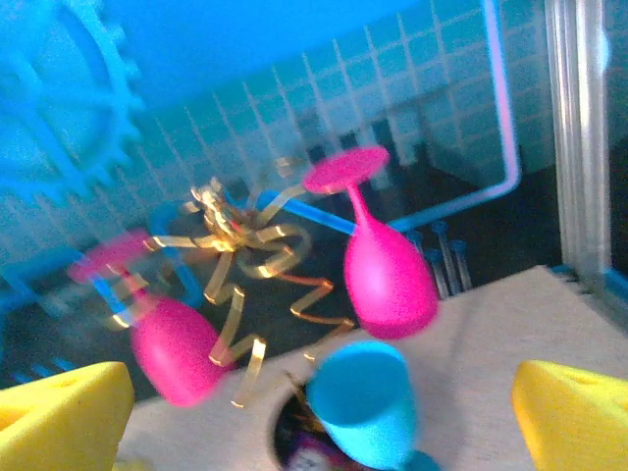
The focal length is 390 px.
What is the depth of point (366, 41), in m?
0.428
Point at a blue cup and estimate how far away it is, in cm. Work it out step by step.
Position in the image: (360, 394)
Endpoints: (323, 424), (414, 396)
Apparent span = √((414 − 323)² + (424 − 396)²) = 95 px
Physical span ≈ 7.5 cm
Depth = focal length × physical span / apparent span = 390 × 7.5 / 95 = 30.8 cm
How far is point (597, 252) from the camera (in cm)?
52.2
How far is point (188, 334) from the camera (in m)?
0.381
